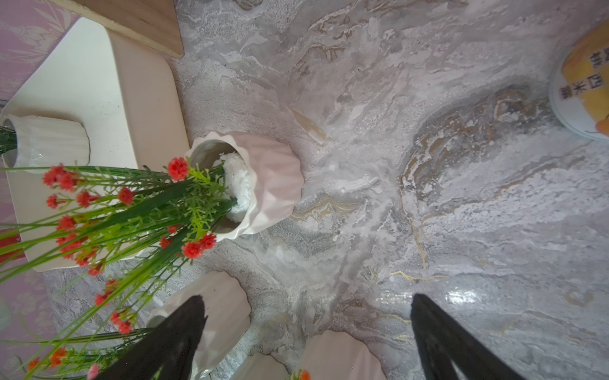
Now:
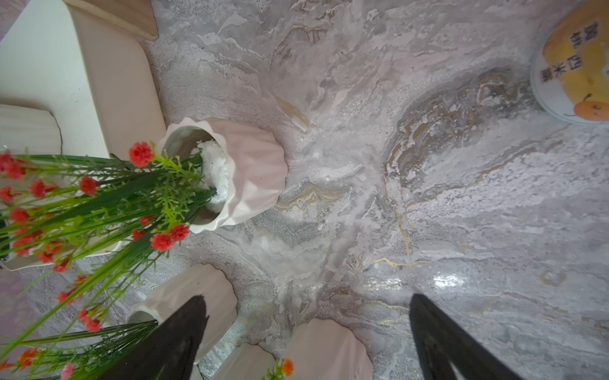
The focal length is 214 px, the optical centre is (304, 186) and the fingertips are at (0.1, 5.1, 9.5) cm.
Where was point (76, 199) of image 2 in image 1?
[114, 207]
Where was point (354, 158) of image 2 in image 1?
[370, 170]
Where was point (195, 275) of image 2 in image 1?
[211, 282]
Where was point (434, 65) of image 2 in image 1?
[450, 82]
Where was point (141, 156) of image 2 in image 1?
[178, 170]
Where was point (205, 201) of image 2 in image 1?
[226, 211]
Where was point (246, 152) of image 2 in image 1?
[266, 165]
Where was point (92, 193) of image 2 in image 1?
[129, 202]
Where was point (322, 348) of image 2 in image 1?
[336, 360]
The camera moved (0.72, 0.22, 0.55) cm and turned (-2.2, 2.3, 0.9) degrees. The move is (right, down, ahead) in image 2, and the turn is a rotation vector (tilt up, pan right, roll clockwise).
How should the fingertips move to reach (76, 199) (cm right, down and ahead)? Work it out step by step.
Match in image 1: (114, 207)
Lens distortion: small
With the camera's turn undone = (114, 207) rotated by (2.2, -2.3, -0.9) degrees = (99, 203)
Shift in x = 99 - 76 = 23 px
Pixels from centre = 99 - 304 = -205 px
Depth = (focal length * move right - pixels from centre * move ahead) / shift = (214 * 0.72 - (-205) * 0.55) / 23 = (154.08 - (-112.75)) / 23 = 266.83 / 23 = 11.6 cm
Right of the camera = (x - centre x) * depth / focal length = (76 - 304) * 11.6 / 214 = -12.4 cm
Down from the camera = (y - centre y) * depth / focal length = (199 - 186) * 11.6 / 214 = 0.7 cm
From the fingertips = (right, down, depth) - fingertips = (-12.4, 0.7, 11.6) - (0.1, 5.1, 9.5) = (-12.5, -4.4, 2.1) cm
Between the fingers? no
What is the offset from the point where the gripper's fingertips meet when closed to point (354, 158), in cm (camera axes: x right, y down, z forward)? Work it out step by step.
Match in image 1: (370, 170)
Lens distortion: small
With the camera's turn undone = (370, 170) rotated by (2.2, -2.3, -0.9) degrees = (361, 161)
Shift in x = 361 - 354 = 7 px, too small to triangulate
Depth ~ 19.9 cm
Right of the camera = (x - centre x) * depth / focal length = (354 - 304) * 19.9 / 214 = 4.6 cm
Down from the camera = (y - centre y) * depth / focal length = (158 - 186) * 19.9 / 214 = -2.6 cm
From the fingertips = (right, down, depth) - fingertips = (4.6, -2.6, 19.9) - (0.1, 5.1, 9.5) = (4.5, -7.7, 10.4) cm
Between the fingers? no
